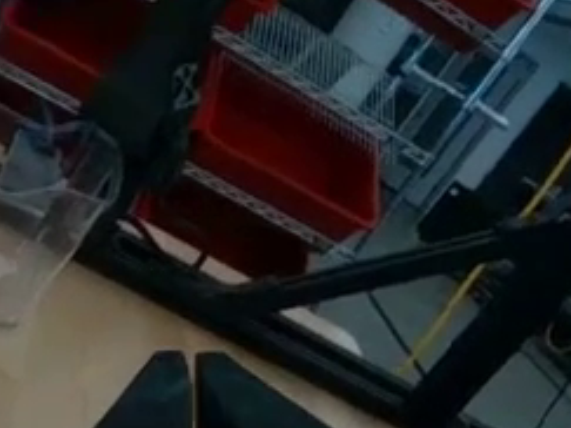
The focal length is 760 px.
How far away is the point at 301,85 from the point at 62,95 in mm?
647

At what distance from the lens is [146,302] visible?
2.034ft

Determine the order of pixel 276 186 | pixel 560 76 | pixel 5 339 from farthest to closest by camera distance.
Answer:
pixel 560 76, pixel 276 186, pixel 5 339

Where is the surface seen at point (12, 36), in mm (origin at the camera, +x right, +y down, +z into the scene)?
(-647, -428, 1746)

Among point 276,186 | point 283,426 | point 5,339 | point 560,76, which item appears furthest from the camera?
point 560,76

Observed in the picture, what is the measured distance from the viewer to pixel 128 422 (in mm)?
76

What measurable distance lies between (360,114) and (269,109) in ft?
0.903

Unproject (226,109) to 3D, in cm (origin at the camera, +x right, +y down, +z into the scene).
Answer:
(-16.3, -27.9, 206.5)

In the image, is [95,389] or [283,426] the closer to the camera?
[283,426]

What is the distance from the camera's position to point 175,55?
1.819ft

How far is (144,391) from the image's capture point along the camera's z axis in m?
0.085

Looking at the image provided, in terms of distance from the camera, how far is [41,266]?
55.1 centimetres

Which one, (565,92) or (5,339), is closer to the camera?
(5,339)

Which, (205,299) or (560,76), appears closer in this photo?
(205,299)

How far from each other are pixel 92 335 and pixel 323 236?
1638 millimetres

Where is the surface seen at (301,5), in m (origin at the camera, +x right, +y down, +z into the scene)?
(0.038, -0.631, 2.407)

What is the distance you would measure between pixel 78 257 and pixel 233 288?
0.459 ft

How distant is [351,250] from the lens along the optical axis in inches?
86.30

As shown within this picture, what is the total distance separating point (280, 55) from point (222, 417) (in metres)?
2.072

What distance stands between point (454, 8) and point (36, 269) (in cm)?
165.2

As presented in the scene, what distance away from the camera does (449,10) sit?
1.999 meters

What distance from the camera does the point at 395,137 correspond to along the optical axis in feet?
7.310

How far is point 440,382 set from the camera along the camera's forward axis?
72.2 centimetres
